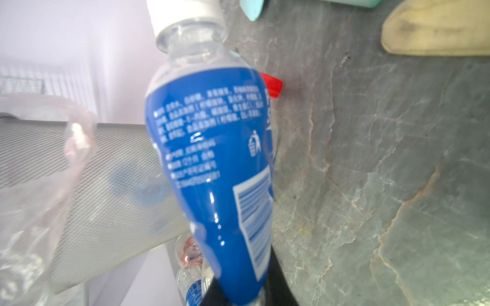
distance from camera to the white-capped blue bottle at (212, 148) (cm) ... 5.3
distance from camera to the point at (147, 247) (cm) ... 28.9
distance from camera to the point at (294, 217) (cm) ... 21.0
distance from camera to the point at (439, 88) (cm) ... 11.0
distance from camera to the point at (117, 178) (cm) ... 23.4
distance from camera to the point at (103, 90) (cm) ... 47.1
